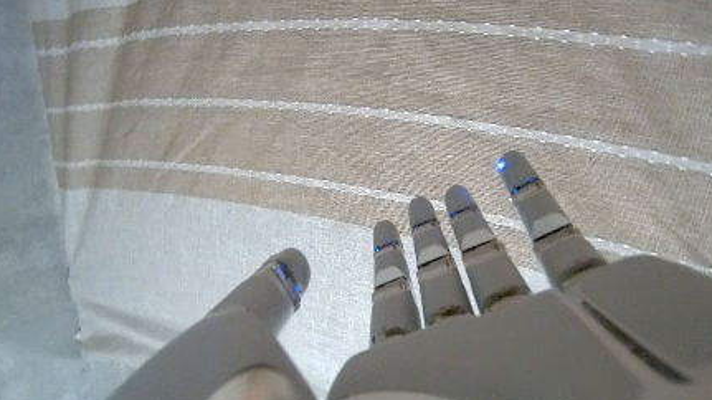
Estimate the camera's range to the point at (288, 58).
Answer: Roughly 23.2 inches.
What's the range from the camera to the point at (517, 83)?
Answer: Roughly 18.0 inches.
Who is nearer to the camera, the point at (423, 154) or the point at (119, 227)?
Answer: The point at (423, 154).
Can you tell how far the point at (230, 45) is from the camera?
Answer: Roughly 24.9 inches.
How much distance separates the camera from the point at (280, 27)?
Answer: Roughly 23.1 inches.
